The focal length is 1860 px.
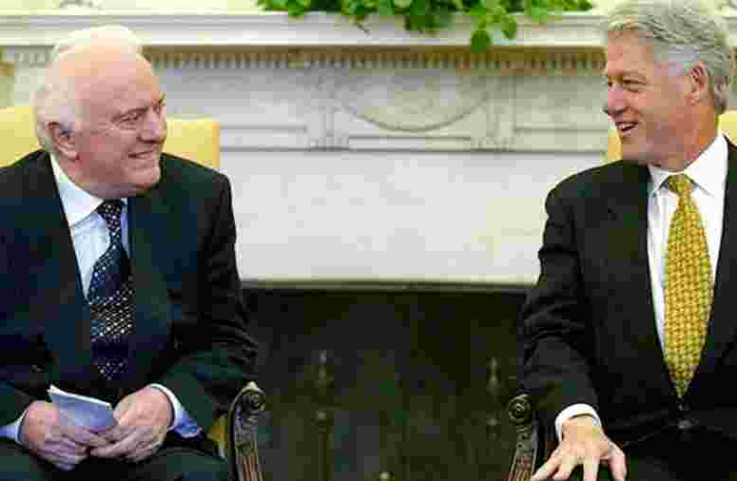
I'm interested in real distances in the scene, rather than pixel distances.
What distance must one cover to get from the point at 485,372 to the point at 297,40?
1.08 meters

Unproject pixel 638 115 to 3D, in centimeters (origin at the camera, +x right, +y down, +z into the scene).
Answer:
(50, -23, 343)

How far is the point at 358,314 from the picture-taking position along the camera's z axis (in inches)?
211

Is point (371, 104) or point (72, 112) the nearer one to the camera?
point (72, 112)

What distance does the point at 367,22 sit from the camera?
5.12 meters

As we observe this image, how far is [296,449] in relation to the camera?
5.36m

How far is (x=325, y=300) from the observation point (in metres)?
5.37

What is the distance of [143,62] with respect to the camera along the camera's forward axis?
340 cm

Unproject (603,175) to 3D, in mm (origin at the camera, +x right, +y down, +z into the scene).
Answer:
(448, -124, 3535)

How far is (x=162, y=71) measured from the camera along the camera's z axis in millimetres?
5363

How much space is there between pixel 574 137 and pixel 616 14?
184 centimetres

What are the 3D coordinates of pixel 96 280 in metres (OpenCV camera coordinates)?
(-0.50, 0.07, 3.42)

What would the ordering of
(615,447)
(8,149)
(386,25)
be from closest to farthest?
(615,447) → (8,149) → (386,25)

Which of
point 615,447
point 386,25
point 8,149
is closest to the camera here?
point 615,447

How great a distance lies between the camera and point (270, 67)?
17.4ft

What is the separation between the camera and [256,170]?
532cm

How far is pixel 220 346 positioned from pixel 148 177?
35cm

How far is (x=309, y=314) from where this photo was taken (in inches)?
212

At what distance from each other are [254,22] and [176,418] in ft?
6.68

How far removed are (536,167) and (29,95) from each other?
4.86 feet

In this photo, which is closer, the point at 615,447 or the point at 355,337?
the point at 615,447

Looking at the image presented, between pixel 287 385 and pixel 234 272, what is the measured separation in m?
1.83
